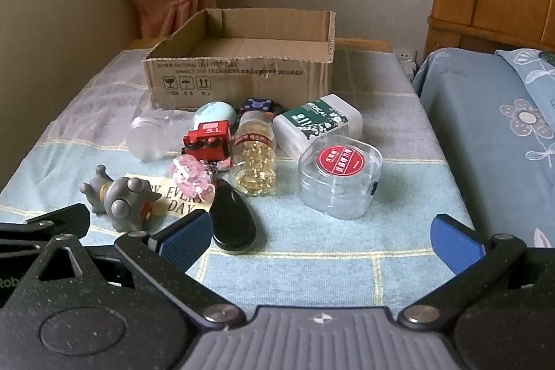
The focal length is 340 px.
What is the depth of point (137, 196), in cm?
27.9
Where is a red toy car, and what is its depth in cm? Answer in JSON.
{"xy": [208, 142], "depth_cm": 35.0}
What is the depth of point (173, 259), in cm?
9.7
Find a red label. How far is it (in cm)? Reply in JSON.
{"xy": [340, 161], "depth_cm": 32.2}
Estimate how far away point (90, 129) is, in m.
0.39
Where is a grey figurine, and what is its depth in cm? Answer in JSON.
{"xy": [127, 198], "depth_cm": 27.0}
